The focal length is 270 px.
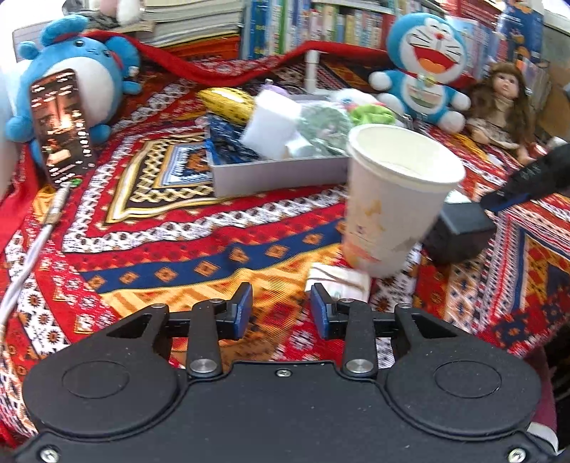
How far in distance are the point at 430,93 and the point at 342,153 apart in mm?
330

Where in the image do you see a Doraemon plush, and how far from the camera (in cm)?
[424, 68], 38.6 cm

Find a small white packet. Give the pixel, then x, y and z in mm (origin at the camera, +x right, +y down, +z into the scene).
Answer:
[338, 281], at (39, 40, 180)

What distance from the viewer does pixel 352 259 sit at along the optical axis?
19.6 centimetres

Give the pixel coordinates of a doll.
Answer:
(502,103)

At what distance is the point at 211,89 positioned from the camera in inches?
11.49

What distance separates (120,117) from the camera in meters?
0.415

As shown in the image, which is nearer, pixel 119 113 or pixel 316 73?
pixel 119 113

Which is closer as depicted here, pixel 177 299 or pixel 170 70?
pixel 177 299

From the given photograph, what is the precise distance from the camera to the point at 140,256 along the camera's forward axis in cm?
19.7

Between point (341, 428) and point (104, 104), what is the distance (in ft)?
1.592

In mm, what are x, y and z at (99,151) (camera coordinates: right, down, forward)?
(-288, -115, 335)

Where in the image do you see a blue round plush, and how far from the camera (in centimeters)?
(102, 89), 31.1 centimeters

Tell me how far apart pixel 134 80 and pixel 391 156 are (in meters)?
0.474

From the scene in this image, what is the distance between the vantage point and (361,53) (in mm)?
464

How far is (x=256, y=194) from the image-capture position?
0.842 feet

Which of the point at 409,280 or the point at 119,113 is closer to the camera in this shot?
the point at 409,280

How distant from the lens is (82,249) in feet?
0.640

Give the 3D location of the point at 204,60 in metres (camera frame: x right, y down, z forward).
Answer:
(-0.152, -0.317, 0.428)

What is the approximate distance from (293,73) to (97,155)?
1.404 ft

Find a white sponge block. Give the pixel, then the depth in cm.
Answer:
(273, 121), 25.4 cm

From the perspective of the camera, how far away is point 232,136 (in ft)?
0.909

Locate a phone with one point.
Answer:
(61, 125)
